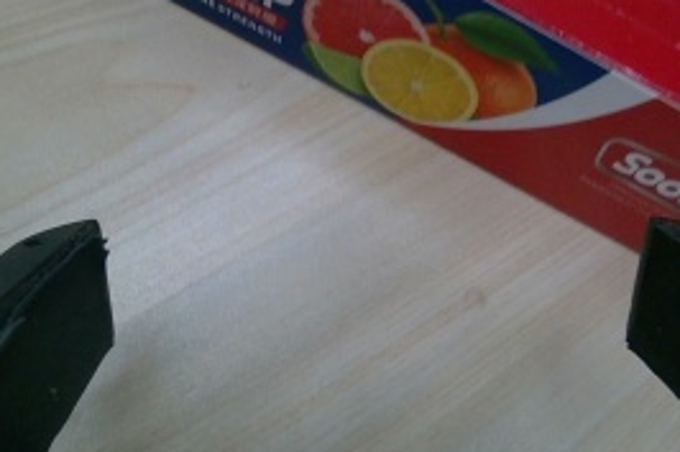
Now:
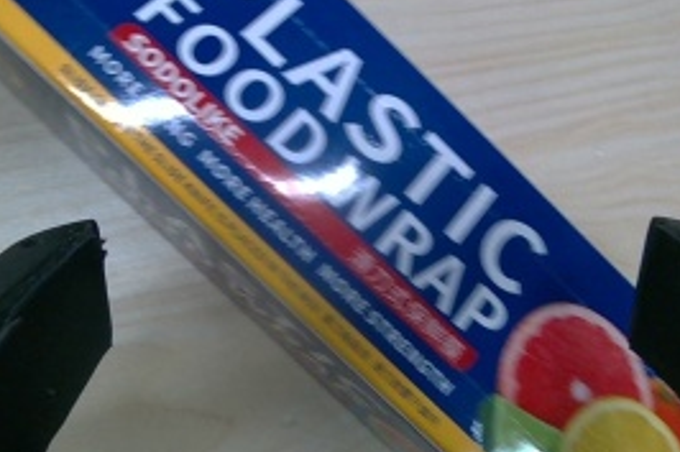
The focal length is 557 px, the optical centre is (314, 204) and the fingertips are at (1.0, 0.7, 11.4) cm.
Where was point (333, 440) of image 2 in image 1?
[288, 94]
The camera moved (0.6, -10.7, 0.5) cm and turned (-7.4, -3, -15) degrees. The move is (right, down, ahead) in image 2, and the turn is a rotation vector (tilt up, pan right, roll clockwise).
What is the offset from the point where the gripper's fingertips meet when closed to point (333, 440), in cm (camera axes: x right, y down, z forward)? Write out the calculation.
Same point in image 1: (288, 94)
Lens distortion: small
With the camera's turn undone = (288, 94) rotated by (7.4, 3, 15) degrees = (356, 18)
Shift in y = 18 - 440 = -422 px
Pixels from centre = 18 - 204 = -186 px
Depth = (focal length · move down - pixels from centre · move ahead) / shift = (557 · (-10.7) - (-186) · 0.5) / (-422) = (-5959.9 - (-93)) / (-422) = -5866.9 / (-422) = 13.9 cm
Right of the camera = (x - centre x) · depth / focal length = (333 - 314) · 13.9 / 557 = 0.5 cm
Down from the camera = (y - centre y) · depth / focal length = (440 - 204) · 13.9 / 557 = 5.9 cm
From the fingertips = (right, down, depth) - fingertips = (0.5, 5.9, 13.9) - (1.0, 0.7, 11.4) = (-0.5, 5.2, 2.5) cm
Between the fingers? no
